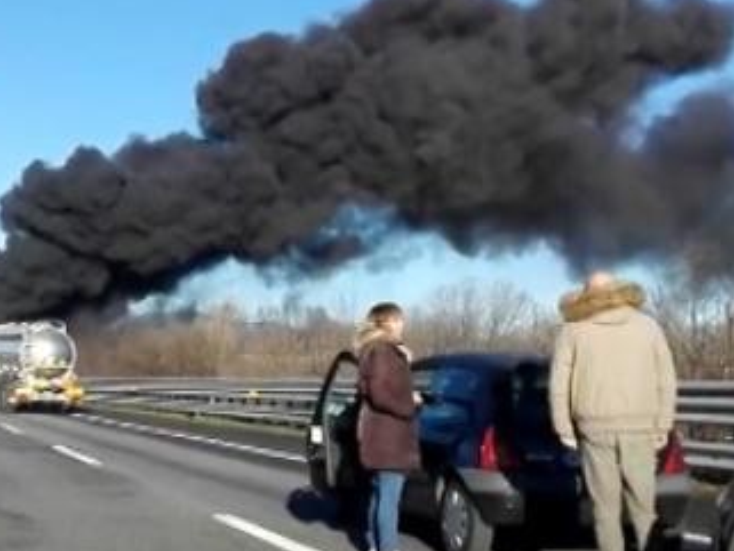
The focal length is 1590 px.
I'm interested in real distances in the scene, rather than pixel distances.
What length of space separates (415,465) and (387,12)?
1445 inches

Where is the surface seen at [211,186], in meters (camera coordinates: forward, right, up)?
(46.08, -4.52, 2.59)

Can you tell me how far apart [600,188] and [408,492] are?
27.7 m

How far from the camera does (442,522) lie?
1006 centimetres

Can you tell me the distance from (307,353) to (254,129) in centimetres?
740

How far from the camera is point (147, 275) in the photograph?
50.7 m

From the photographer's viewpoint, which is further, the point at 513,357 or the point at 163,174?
the point at 163,174

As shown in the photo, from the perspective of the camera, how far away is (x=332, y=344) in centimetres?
4461

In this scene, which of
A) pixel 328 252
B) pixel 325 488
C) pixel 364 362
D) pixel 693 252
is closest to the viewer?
pixel 364 362

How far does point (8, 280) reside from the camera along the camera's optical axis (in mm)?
53196

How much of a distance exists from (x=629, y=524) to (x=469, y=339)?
30.2m

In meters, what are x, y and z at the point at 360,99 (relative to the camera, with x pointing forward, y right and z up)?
(44.41, -0.20, 4.90)

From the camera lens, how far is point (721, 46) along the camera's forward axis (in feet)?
141

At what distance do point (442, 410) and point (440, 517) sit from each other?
68 cm

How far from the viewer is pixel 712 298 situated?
80.2 feet

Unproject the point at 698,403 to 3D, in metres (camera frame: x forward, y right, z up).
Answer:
(14.06, 2.88, -1.12)

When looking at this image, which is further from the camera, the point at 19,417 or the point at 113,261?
the point at 113,261

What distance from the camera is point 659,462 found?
30.6 feet

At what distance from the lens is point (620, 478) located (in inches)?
311

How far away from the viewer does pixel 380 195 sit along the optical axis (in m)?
45.1

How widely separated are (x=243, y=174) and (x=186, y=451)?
82.2ft

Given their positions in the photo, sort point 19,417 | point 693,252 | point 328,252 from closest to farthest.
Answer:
point 693,252
point 19,417
point 328,252

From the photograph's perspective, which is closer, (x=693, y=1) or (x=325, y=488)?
(x=325, y=488)
